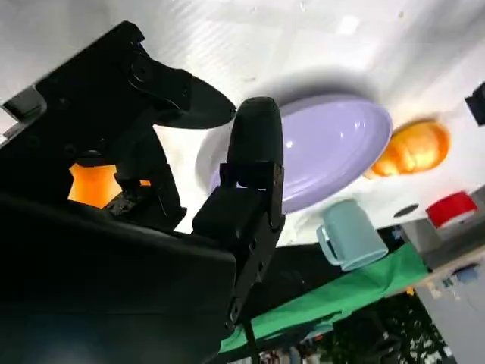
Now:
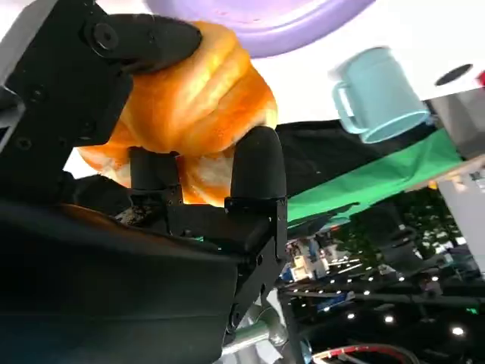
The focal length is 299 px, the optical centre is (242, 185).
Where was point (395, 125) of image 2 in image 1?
[366, 257]
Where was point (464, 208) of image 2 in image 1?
[443, 316]
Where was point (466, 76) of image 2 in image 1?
[416, 211]
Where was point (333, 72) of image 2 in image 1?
[317, 214]
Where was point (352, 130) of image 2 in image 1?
[333, 262]
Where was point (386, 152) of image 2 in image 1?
hidden
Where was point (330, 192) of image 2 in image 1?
[314, 302]
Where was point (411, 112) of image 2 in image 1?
[377, 250]
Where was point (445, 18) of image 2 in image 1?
[392, 183]
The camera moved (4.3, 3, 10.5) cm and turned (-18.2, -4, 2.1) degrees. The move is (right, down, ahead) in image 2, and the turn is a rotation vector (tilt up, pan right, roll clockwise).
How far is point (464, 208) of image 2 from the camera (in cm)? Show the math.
In image 1: (443, 316)
Lens distortion: small
Corrected for the turn = (443, 316) rotated by (18.2, 4, -2.1) degrees = (460, 210)
Shift in x = 460 - 464 = -4 px, too small to triangulate
Depth by eye ≈ 222.1 cm
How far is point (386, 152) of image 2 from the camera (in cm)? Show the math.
In image 1: hidden, so can't triangulate
Depth by eye ≈ 94.0 cm
